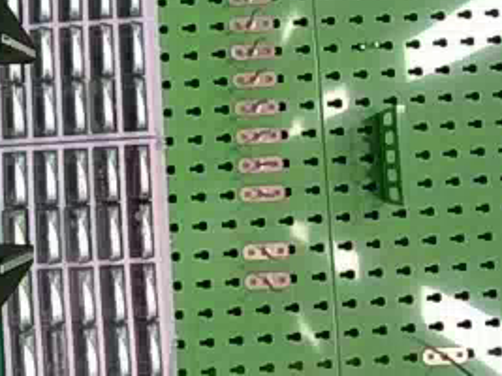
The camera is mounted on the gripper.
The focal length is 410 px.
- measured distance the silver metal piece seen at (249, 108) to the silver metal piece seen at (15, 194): 39.3 cm
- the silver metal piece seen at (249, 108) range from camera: 71.1 cm
